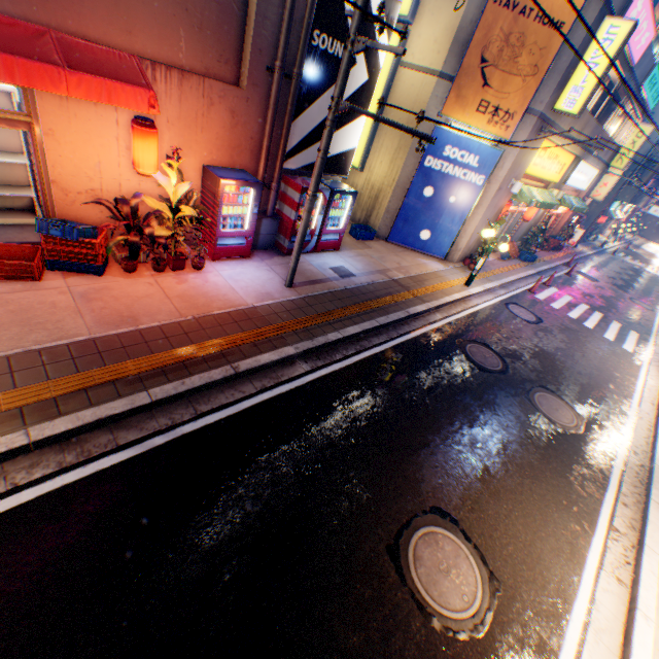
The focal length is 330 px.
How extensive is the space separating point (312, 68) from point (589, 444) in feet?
35.8

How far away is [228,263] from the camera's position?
8703 mm

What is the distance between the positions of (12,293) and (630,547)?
11.4 metres

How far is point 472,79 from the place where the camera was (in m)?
10.7

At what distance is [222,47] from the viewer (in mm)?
6867

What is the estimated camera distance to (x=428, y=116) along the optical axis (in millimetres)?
11469

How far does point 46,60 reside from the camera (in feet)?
15.6

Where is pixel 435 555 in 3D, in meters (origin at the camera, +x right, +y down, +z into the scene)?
(1.46, 3.12, 4.55)

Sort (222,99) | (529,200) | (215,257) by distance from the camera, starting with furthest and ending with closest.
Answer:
(529,200)
(215,257)
(222,99)

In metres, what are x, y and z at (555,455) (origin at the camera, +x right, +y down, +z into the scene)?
(4.73, 2.64, 6.90)

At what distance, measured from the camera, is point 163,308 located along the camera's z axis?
6.55 meters

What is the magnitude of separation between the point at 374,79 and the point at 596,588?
11.9m

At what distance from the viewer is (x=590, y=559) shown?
5.21m

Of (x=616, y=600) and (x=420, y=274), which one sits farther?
(x=420, y=274)

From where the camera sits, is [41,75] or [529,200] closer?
[41,75]

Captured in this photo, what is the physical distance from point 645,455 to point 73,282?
1311 centimetres

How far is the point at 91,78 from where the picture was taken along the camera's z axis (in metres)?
5.00

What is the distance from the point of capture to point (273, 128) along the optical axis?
793 cm

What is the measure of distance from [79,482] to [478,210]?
47.4 ft

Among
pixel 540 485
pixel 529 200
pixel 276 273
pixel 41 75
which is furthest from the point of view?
pixel 529 200

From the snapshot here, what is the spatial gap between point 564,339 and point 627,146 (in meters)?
17.9

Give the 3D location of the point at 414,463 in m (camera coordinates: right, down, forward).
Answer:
(1.46, 2.31, 5.66)

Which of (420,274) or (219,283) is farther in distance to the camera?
(420,274)
